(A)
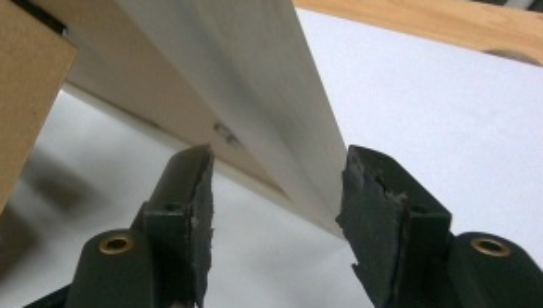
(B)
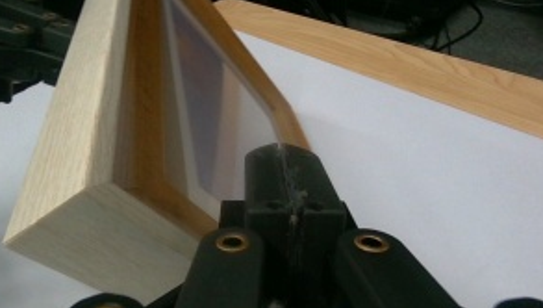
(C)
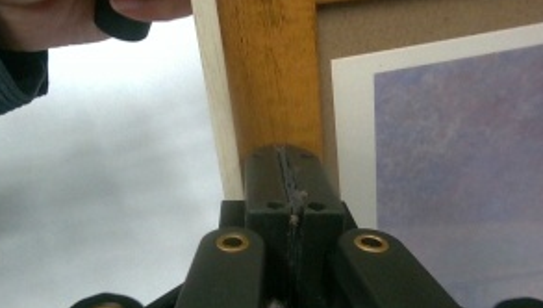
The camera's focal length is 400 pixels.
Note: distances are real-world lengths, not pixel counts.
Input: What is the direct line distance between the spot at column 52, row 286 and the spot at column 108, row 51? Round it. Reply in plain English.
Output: 9 inches or so.
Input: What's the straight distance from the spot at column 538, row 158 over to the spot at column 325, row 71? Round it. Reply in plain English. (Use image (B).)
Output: Somewhere around 8 inches.
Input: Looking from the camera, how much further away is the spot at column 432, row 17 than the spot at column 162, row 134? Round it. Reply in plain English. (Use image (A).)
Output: That's about 4 inches.
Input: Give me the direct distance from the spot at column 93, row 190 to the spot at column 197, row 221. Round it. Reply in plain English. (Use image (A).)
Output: The distance is about 7 inches.
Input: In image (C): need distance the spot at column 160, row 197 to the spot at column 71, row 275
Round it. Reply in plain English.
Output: Around 3 inches.
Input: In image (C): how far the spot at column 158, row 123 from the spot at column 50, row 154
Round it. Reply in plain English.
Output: It's about 3 inches.
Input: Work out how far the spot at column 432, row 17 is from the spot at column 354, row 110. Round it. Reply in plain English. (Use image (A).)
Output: Roughly 6 inches.
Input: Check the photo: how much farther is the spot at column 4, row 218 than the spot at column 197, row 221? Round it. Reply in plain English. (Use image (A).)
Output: The gap is 6 inches.
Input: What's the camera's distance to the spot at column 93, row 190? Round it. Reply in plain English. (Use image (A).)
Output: 9 inches.
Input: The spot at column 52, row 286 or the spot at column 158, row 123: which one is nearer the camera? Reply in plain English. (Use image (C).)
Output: The spot at column 52, row 286 is closer.
